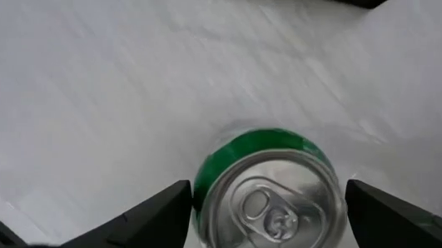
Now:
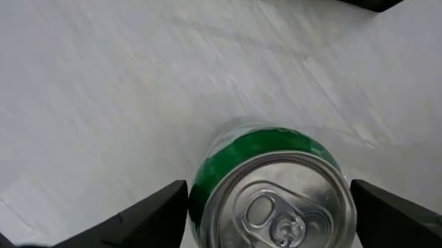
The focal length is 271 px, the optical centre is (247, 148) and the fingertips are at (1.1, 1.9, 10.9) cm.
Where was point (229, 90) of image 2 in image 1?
[231, 92]
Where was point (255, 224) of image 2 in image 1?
[251, 216]
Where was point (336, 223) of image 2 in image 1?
[328, 217]
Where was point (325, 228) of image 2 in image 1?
[317, 222]
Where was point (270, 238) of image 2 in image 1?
[265, 229]
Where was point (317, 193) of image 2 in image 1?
[309, 189]
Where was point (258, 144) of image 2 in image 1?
[253, 143]
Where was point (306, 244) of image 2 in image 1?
[299, 236]
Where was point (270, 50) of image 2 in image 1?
[270, 51]
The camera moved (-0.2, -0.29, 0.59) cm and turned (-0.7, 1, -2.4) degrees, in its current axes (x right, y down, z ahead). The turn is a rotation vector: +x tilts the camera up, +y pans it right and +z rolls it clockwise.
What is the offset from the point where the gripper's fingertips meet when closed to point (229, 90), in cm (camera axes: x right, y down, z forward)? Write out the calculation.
Match in image 1: (231, 92)
Lens distortion: small
With the camera's turn undone = (231, 92) rotated by (0.7, -1, 2.4) degrees = (229, 88)
Disparity in y = 88 - 90 = -2 px, too small to triangulate
Depth by eye: about 20.6 cm
Right of the camera = (x - centre x) * depth / focal length = (229 - 247) * 20.6 / 271 = -1.4 cm
Down from the camera = (y - centre y) * depth / focal length = (90 - 148) * 20.6 / 271 = -4.4 cm
Offset = (right, down, depth) - fingertips = (-1.4, -4.4, 20.6) - (1.1, 1.9, 10.9) = (-2.5, -6.3, 9.7) cm
Would closing now pinch that exact spot? no
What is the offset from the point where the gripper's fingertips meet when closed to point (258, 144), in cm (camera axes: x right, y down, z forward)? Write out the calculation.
Match in image 1: (253, 143)
Lens distortion: small
With the camera's turn undone = (253, 143) rotated by (0.7, -1, 2.4) degrees = (249, 140)
Disparity in x = 249 - 258 = -9 px, too small to triangulate
Depth by eye: about 10.1 cm
Right of the camera = (x - centre x) * depth / focal length = (258 - 247) * 10.1 / 271 = 0.4 cm
Down from the camera = (y - centre y) * depth / focal length = (144 - 148) * 10.1 / 271 = -0.1 cm
Offset = (right, down, depth) - fingertips = (0.4, -0.1, 10.1) - (1.1, 1.9, 10.9) = (-0.7, -2.0, -0.8) cm
Would closing now pinch that exact spot? no
